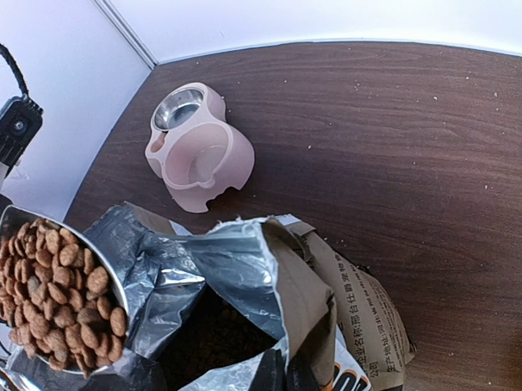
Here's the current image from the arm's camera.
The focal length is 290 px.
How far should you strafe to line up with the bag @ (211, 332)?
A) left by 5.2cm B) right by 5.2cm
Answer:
A)
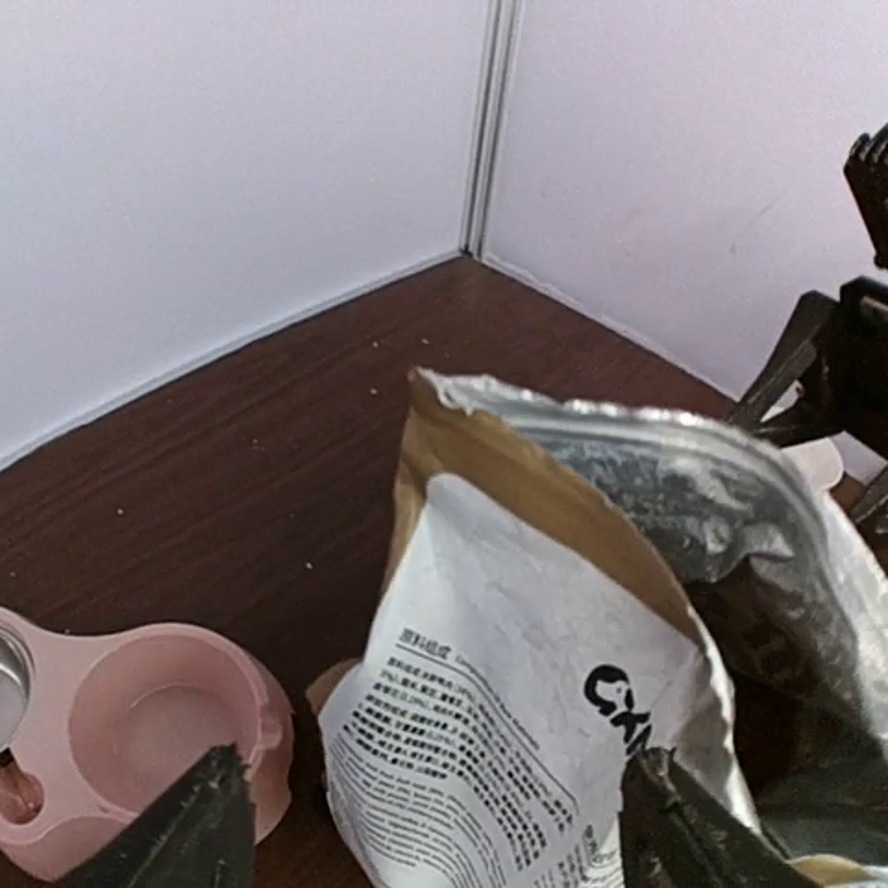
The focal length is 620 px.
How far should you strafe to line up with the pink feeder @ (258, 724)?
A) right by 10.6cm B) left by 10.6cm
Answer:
B)
